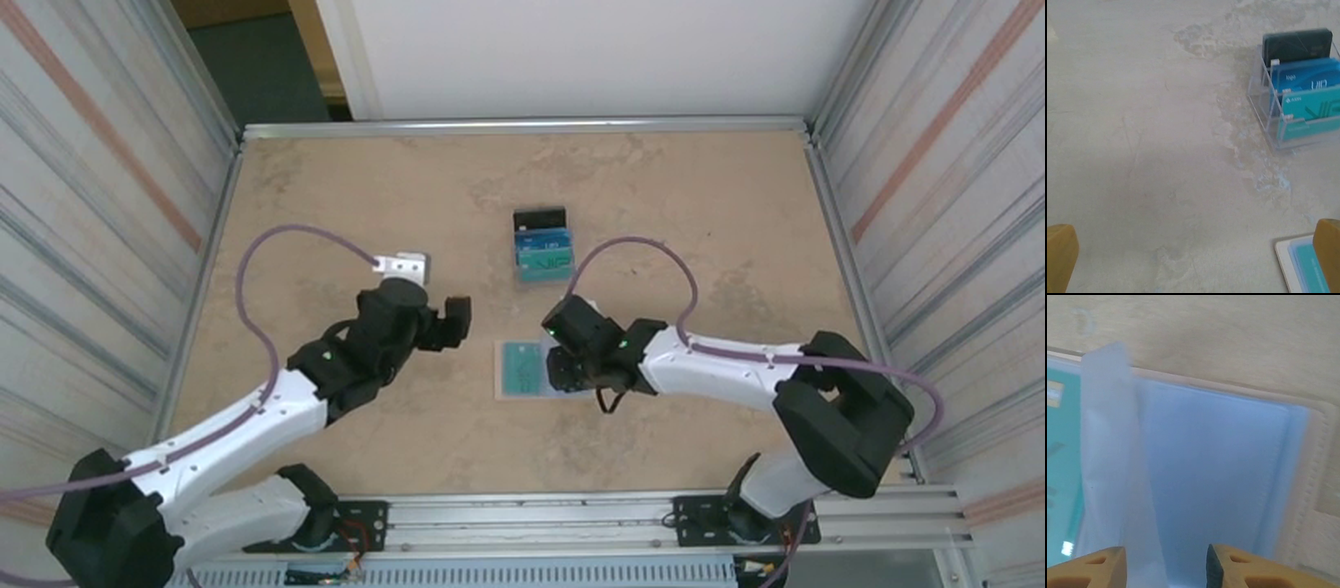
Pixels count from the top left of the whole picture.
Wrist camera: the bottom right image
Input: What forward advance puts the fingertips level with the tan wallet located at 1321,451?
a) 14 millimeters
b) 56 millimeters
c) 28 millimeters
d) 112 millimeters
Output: c)
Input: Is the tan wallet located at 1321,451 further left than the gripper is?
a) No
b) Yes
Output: a)
